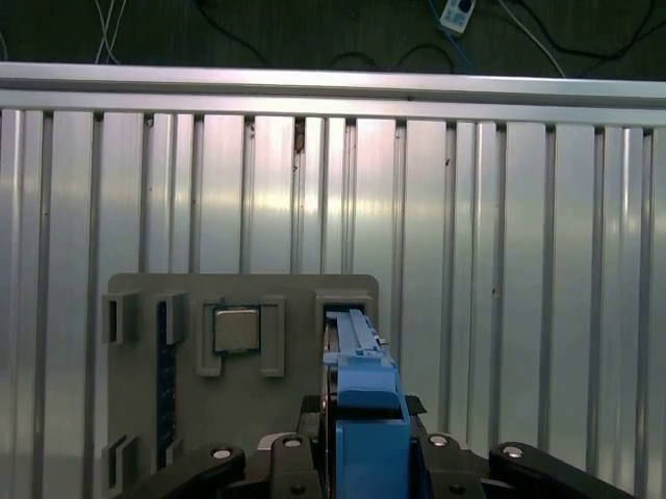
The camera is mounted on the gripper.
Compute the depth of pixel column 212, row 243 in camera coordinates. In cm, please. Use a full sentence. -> Pixel column 212, row 243 sits 32.3 cm from the camera.
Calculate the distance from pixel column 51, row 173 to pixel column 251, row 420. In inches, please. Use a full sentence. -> The direct distance between pixel column 51, row 173 and pixel column 251, row 420 works out to 9.9 in.
